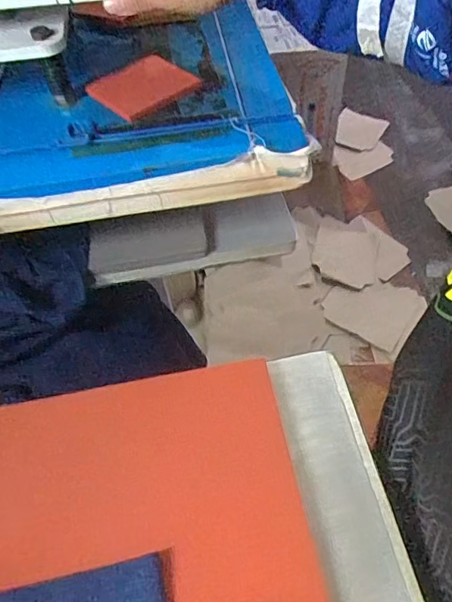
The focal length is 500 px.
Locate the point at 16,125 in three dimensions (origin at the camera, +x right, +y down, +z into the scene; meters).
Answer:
(-0.195, -0.166, 0.487)

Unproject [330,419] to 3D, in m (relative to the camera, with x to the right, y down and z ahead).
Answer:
(0.094, 0.106, 0.440)

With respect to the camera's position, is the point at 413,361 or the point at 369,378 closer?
the point at 413,361

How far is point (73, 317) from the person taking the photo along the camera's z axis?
541mm

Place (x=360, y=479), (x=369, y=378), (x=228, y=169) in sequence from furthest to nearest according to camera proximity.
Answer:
(x=369, y=378) → (x=228, y=169) → (x=360, y=479)

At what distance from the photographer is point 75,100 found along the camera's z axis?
0.530 metres

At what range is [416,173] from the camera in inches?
81.34

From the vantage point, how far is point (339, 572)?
37.3cm

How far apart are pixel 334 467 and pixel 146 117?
14.70 inches

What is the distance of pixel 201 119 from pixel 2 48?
0.185 meters

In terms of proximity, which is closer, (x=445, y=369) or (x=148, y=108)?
(x=445, y=369)

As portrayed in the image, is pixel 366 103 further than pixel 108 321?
Yes

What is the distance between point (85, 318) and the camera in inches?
21.70

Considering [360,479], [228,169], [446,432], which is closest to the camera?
[446,432]

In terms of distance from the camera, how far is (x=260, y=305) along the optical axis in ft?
5.029

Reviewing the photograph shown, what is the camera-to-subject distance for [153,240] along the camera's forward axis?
1.869ft

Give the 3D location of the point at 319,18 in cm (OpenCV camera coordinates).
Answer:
(7.7, -23.3, 40.2)

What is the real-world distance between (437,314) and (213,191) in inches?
9.67

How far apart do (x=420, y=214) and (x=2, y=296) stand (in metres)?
1.720

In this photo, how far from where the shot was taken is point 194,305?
5.001 ft

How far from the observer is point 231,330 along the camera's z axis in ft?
4.935

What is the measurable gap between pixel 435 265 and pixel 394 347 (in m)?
0.415

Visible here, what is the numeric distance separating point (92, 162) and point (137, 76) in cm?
13.5
